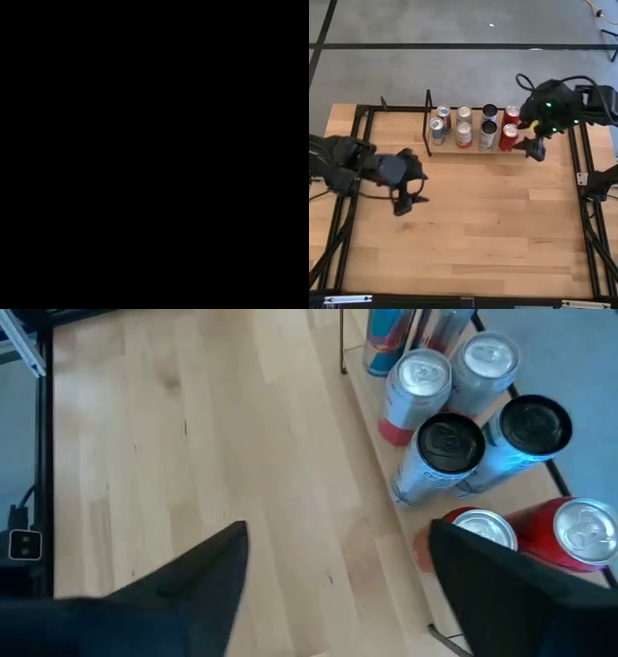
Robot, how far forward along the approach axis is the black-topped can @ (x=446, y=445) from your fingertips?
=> About 15.1 cm.
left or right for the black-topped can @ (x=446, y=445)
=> Right.
